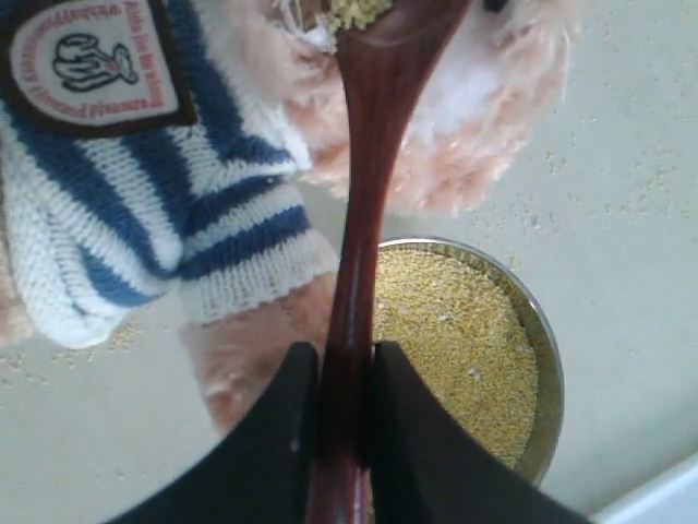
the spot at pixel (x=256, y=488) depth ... 6.6 centimetres
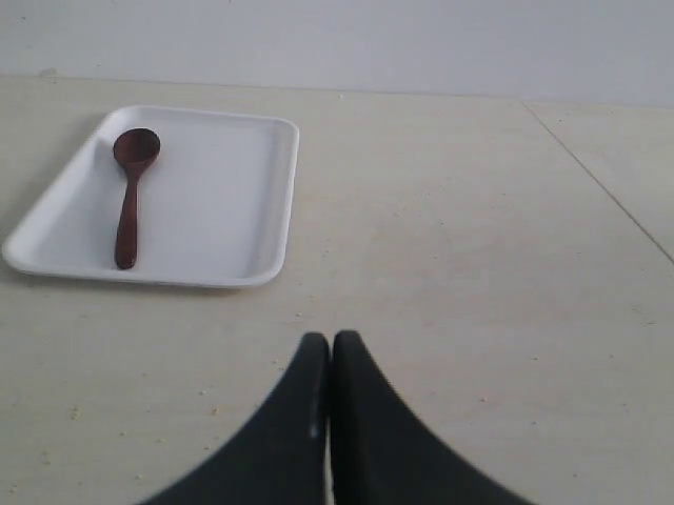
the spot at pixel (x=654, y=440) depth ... 30.1 centimetres
